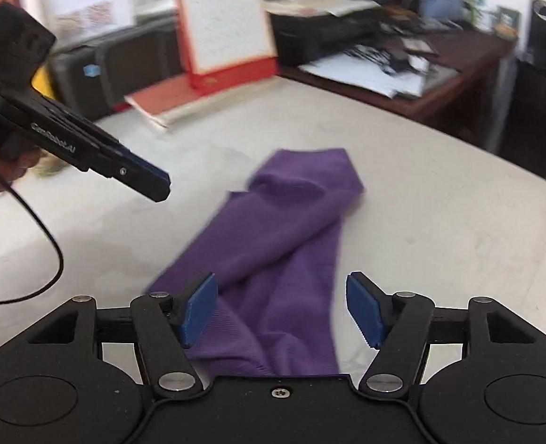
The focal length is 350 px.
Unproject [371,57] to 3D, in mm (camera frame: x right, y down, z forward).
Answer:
(261, -431, 835)

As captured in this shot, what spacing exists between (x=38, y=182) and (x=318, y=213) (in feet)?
1.565

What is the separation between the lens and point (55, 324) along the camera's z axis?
76 mm

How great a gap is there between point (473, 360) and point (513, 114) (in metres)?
1.709

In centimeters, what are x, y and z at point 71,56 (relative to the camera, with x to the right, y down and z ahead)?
(-39.8, -31.3, 55.2)

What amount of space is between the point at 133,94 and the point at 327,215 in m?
0.523

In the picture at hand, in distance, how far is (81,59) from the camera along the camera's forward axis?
0.562 meters

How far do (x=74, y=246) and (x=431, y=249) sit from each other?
0.408m

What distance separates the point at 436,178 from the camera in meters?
0.420

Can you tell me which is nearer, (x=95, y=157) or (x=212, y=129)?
(x=95, y=157)

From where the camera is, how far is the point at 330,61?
83.1 centimetres

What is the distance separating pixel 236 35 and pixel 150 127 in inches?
9.21

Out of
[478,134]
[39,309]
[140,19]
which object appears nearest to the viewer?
[39,309]

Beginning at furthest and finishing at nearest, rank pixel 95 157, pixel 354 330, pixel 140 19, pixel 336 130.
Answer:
1. pixel 140 19
2. pixel 336 130
3. pixel 354 330
4. pixel 95 157

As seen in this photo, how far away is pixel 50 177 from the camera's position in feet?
1.689

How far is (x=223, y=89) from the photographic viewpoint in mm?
620

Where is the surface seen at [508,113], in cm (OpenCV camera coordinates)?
(109.5, -48.0, 131.5)

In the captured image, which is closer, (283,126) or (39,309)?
(39,309)

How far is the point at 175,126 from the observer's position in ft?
1.932

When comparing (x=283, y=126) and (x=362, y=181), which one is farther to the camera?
(x=283, y=126)

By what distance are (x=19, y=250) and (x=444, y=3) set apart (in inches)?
70.76

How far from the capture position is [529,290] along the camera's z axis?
10.86 inches

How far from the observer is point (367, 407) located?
2.07 inches
